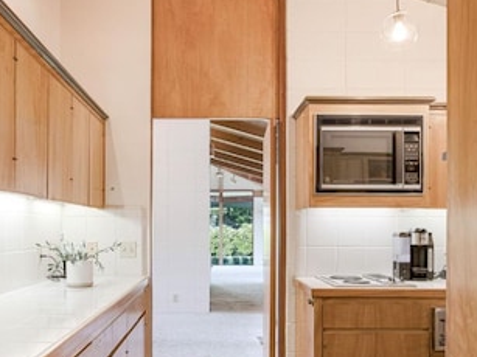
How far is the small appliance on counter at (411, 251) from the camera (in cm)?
326.4
